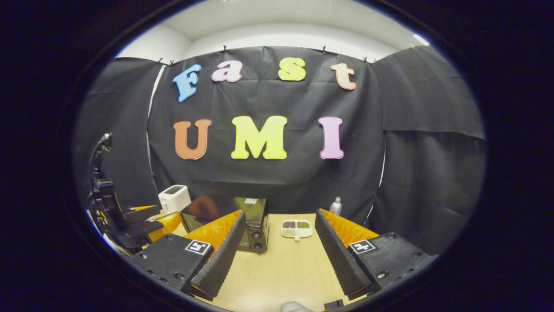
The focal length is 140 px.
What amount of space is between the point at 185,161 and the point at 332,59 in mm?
1369

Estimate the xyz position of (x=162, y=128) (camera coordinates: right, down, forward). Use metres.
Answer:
(-0.757, -0.225, 0.646)

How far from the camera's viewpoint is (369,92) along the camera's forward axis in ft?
2.483

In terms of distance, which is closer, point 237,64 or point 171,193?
point 171,193

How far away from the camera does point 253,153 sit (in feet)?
2.754

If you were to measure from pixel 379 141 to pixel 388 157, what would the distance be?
0.147 m

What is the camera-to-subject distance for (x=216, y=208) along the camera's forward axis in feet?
1.608

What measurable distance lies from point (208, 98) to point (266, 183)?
737 mm

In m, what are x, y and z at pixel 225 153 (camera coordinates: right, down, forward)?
(-0.323, -0.040, 0.805)

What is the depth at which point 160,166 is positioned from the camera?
66.6cm

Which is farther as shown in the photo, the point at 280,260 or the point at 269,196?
the point at 269,196

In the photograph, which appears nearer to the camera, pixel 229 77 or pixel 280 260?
pixel 280 260

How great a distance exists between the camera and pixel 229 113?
0.795 m

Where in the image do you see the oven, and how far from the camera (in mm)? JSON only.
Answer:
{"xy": [254, 223], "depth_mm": 420}

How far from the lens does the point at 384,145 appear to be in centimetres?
78.4

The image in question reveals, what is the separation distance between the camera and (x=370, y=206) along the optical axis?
2.774 feet

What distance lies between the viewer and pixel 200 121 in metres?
0.746

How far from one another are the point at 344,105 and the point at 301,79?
359mm
